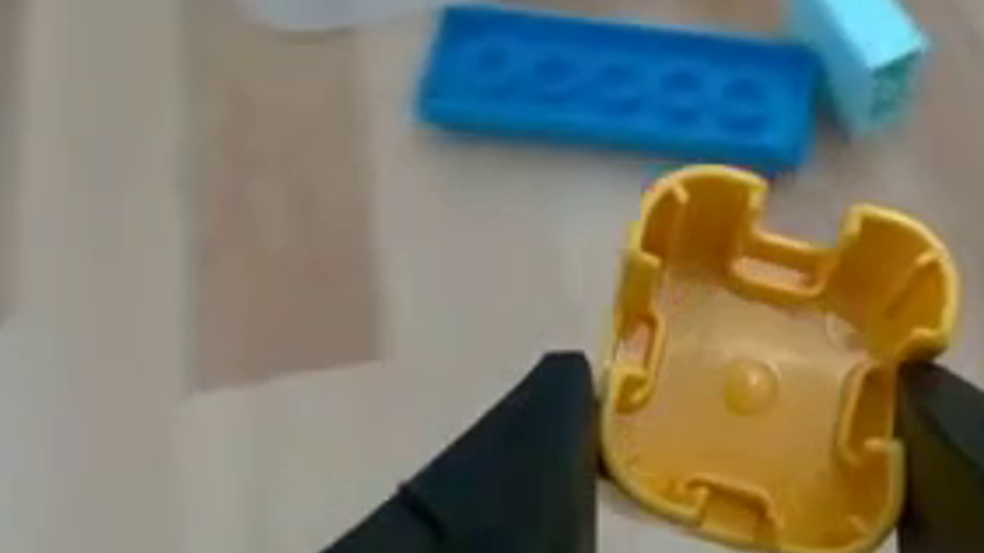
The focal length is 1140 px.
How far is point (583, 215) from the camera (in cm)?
28.4
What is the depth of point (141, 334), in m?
0.271
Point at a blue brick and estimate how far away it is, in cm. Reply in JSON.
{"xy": [684, 96], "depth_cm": 29.1}
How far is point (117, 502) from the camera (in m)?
0.252
